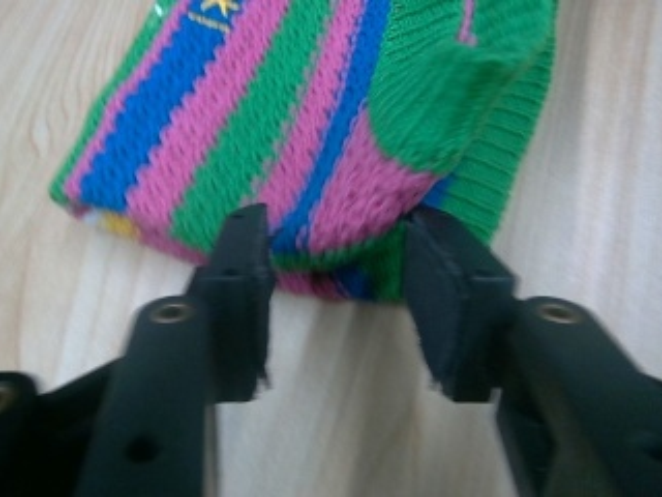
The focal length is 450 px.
depth margin the surface at (x=38, y=212) over the surface at (x=298, y=143) (m): 0.023
camera range to the surface at (x=94, y=117) (m): 0.141
sensor-to-surface at (x=92, y=156) distance (m): 0.137
